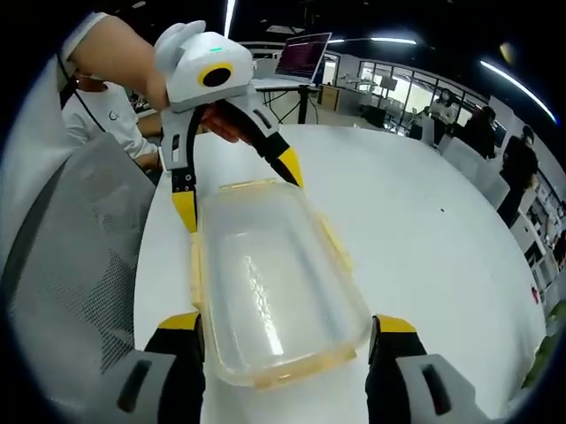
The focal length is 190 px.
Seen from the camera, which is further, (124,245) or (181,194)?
(124,245)

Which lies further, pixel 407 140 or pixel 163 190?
pixel 407 140

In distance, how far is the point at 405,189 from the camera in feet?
1.17

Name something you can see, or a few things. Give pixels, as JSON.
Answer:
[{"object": "grey mesh chair", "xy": [71, 256]}, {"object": "laptop", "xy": [301, 57]}, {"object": "clear plastic food container", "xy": [265, 283]}]

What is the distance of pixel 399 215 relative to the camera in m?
0.29

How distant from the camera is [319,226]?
0.539ft

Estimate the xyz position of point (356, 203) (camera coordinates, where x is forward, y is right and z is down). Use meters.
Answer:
(0.301, 0.125, -0.038)

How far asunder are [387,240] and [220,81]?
11.22 inches

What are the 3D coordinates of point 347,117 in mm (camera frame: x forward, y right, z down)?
(3497, 1409, -2415)

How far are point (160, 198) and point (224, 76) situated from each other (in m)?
0.26

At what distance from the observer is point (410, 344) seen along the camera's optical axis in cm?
5.9

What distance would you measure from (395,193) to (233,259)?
344 millimetres

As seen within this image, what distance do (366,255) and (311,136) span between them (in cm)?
42.0

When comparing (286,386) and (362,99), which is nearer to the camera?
(286,386)

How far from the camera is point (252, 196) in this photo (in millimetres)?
195

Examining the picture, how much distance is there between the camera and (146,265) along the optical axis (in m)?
0.19

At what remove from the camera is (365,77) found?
11.215 ft

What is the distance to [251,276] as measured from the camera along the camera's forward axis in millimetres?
170
